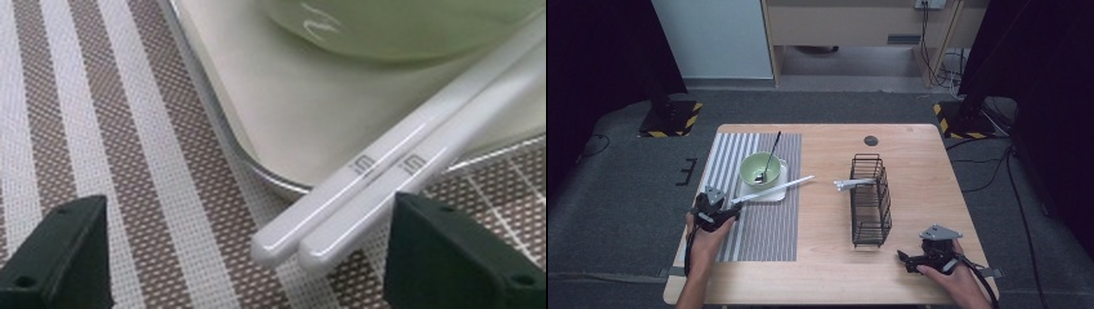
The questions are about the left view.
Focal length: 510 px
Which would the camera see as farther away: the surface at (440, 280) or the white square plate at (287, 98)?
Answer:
The white square plate at (287, 98) is the more distant one.
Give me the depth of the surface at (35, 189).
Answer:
The depth is 0.146 m.
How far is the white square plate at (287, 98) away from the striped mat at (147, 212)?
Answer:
It comes to 0.056 m.
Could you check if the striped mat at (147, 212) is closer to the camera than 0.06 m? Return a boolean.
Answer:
False
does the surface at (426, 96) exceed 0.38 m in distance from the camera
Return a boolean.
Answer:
False
